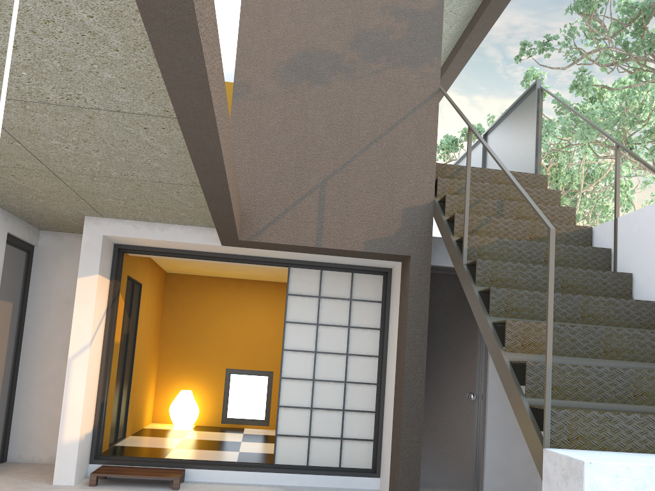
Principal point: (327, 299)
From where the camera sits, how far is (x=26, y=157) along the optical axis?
130 inches

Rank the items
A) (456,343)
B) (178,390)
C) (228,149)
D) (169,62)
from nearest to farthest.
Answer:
1. (169,62)
2. (228,149)
3. (456,343)
4. (178,390)

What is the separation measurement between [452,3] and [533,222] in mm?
3443

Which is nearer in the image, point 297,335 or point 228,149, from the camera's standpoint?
point 228,149

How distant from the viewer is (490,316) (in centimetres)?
345

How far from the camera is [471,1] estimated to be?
6.34 metres

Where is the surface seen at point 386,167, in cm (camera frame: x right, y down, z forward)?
(49, -110, 474)

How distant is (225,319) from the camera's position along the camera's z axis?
25.9 feet

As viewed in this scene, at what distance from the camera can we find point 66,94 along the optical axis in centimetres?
243

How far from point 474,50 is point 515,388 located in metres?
5.43

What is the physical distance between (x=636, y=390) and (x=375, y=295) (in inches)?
108

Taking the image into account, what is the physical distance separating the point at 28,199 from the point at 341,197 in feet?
7.93

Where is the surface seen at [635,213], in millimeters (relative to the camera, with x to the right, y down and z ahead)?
(2128, -588, 3903)

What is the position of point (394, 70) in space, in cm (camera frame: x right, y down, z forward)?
(57, -196, 484)

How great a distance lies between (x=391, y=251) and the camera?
467cm

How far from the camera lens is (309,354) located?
17.3 feet

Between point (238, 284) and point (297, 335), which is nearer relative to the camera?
point (297, 335)

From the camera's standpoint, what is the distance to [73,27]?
1.92 meters

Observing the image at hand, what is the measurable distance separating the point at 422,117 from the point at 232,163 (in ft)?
7.27

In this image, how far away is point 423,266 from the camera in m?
4.69

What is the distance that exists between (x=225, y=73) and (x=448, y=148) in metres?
4.80

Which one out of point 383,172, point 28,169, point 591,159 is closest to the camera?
point 28,169

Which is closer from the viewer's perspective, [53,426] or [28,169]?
[28,169]
